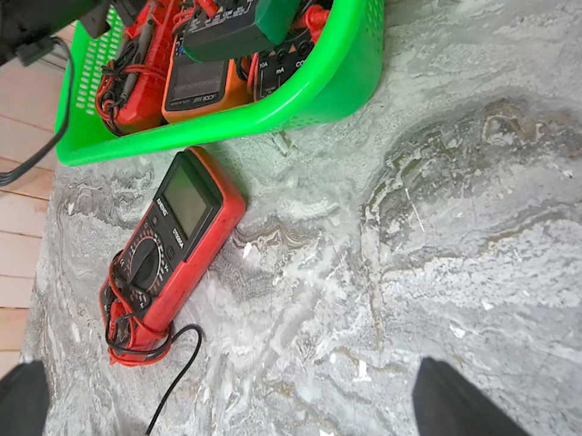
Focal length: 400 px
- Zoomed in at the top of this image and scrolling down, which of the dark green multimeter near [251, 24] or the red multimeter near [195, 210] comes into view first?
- the dark green multimeter
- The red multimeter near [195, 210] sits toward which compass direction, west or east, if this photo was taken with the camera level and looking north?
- west
